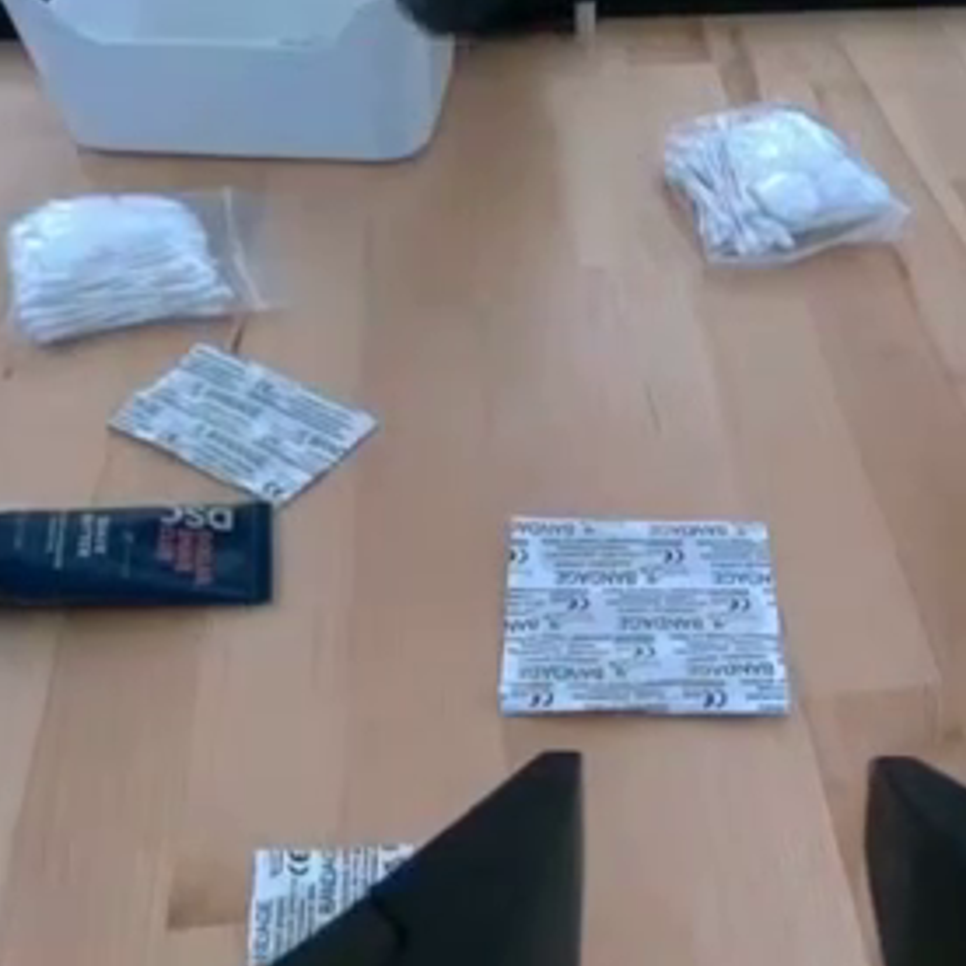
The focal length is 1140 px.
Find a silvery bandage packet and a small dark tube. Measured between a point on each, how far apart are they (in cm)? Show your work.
Silvery bandage packet: at (229, 414), depth ≈ 43.6 cm
Small dark tube: at (152, 554), depth ≈ 37.3 cm
Offset in the image plane ≈ 5.7 cm
Depth offset = 43.6 - 37.3 = 6.3 cm
Distance = √(offset in the image plane² + depth offset²) = √(5.7² + 6.3²) = 8.5 cm
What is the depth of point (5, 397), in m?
0.441
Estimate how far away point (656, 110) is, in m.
0.593
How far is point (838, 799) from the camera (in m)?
0.336
